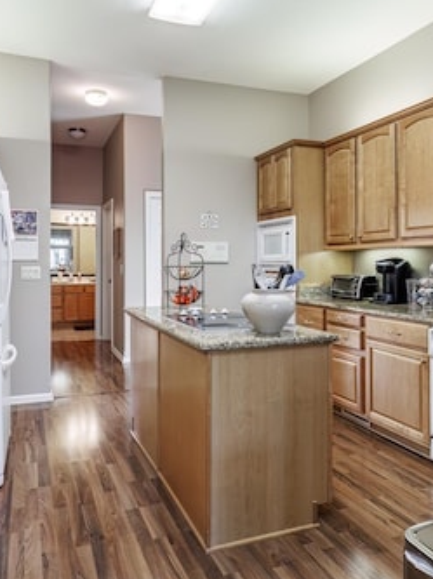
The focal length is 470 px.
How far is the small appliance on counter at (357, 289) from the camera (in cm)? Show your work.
Endpoints: (330, 287), (378, 288)
Actual size: about 39.1 cm
Apparent size = sqrt((378 - 330)^2 + (288 - 287)^2) = 48 px
Distance = focal length * actual size / apparent size = 470 * 39.1 / 48 = 382.9 cm
